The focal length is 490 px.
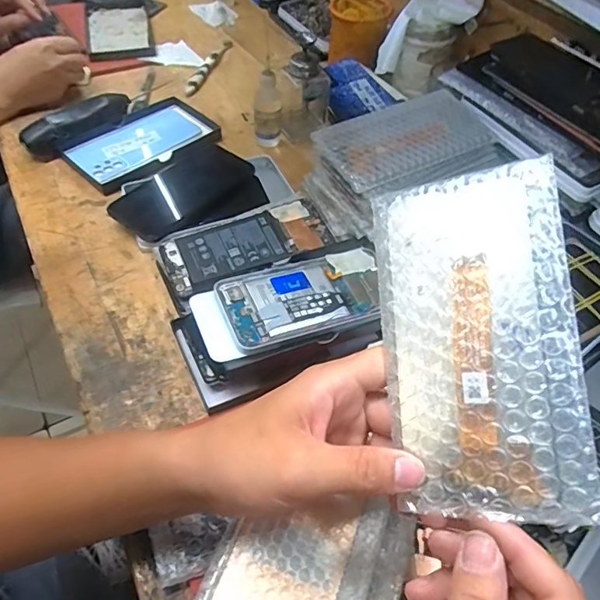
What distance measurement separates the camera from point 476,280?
0.242 m

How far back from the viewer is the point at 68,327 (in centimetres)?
43.9

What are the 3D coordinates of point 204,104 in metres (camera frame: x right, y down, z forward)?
(-0.132, -0.271, 0.681)

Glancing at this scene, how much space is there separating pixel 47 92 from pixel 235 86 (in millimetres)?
248

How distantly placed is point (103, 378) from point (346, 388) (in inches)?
9.63

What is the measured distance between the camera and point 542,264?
9.05 inches

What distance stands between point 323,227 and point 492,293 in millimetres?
270

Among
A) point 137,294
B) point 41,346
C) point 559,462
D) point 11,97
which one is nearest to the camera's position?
point 559,462

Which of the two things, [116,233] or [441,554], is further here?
[116,233]

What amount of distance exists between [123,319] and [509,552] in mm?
359

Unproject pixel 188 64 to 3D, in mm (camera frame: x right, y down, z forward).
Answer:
(-166, -352, 732)

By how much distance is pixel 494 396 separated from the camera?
9.15 inches

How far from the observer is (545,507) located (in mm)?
219

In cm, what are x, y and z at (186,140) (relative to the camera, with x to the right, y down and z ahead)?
(-14.5, -20.3, 62.5)

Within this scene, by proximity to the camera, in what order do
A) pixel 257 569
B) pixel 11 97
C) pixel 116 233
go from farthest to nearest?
pixel 11 97 > pixel 116 233 > pixel 257 569

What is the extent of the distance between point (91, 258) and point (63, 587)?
0.290 m

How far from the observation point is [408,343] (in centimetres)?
25.6

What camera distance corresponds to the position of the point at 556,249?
229 mm

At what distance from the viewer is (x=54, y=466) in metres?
0.283

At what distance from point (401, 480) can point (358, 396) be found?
4.7 cm

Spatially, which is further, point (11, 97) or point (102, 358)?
point (11, 97)

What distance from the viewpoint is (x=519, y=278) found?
9.21 inches

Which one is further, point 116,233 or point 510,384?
point 116,233
